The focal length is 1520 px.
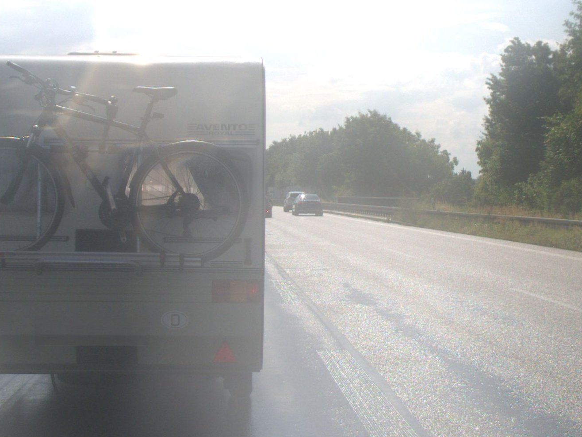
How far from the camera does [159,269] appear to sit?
346 inches

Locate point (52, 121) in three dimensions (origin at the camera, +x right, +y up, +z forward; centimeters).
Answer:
(-142, 57, 898)

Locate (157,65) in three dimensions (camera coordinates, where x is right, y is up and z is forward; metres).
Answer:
(-0.83, 0.95, 9.47)

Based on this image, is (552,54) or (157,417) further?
(552,54)

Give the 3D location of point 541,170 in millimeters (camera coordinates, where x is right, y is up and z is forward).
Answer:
(11528, 2191, 70054)

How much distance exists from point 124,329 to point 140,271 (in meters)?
0.62

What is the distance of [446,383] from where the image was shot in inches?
489

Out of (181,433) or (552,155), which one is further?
(552,155)

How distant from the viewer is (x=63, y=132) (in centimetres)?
891

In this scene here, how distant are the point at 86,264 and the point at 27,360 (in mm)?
862

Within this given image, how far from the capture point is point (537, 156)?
70376 mm

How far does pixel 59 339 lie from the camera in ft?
30.2

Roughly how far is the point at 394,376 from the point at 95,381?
3.67 m

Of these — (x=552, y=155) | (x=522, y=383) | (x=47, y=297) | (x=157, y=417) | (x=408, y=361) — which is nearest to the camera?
(x=47, y=297)

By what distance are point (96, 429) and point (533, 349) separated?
262 inches

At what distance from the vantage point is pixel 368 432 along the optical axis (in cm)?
959

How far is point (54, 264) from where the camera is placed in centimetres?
872

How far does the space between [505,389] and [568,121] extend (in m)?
50.0

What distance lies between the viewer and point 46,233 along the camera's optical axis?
29.5 ft

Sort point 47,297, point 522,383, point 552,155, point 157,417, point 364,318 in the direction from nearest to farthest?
point 47,297 < point 157,417 < point 522,383 < point 364,318 < point 552,155

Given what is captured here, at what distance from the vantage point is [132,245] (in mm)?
8920

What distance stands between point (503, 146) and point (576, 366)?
66.3 m

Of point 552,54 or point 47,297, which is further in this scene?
point 552,54
